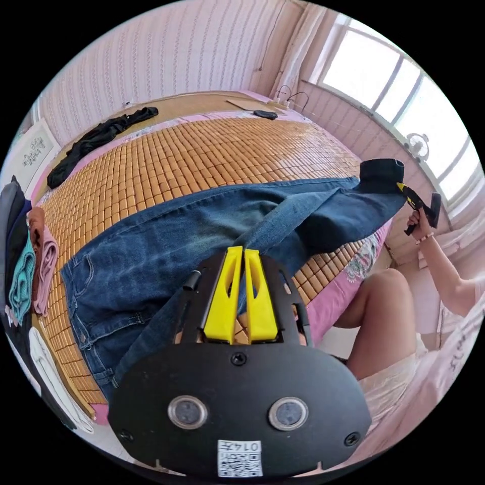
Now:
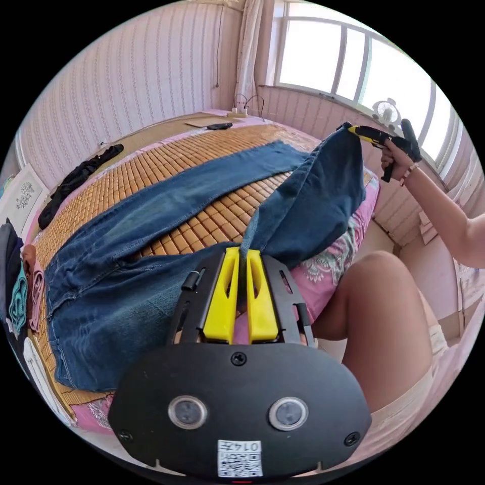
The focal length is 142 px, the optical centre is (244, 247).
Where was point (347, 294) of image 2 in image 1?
[368, 293]
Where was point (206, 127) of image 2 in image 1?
[252, 111]
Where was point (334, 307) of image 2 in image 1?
[356, 302]
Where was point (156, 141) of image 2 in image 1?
[199, 113]
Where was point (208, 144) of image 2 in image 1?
[262, 133]
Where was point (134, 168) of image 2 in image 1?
[183, 138]
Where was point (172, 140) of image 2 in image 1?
[219, 117]
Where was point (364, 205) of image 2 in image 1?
[383, 227]
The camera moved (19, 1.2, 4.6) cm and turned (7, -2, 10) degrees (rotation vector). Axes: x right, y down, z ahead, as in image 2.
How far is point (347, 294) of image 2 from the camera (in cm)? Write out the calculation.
Same point in image 1: (368, 293)
Lens distortion: too large to triangulate
Depth ≈ 24.2 cm
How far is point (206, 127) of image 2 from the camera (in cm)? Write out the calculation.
Same point in image 1: (252, 111)
Lens distortion: too large to triangulate
Depth ≈ 77.6 cm
